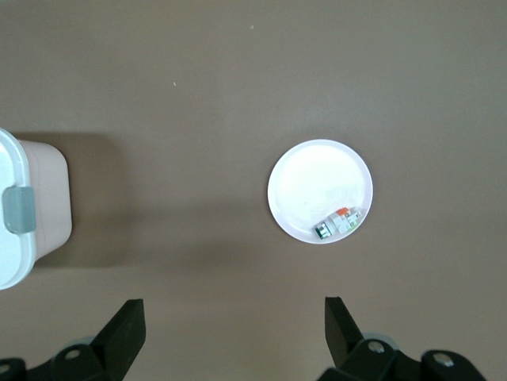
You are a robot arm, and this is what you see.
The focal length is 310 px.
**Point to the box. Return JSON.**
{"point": [16, 247]}

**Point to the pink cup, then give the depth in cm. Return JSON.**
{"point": null, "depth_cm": null}

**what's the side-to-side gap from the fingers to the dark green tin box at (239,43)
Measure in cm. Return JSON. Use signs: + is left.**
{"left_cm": null}

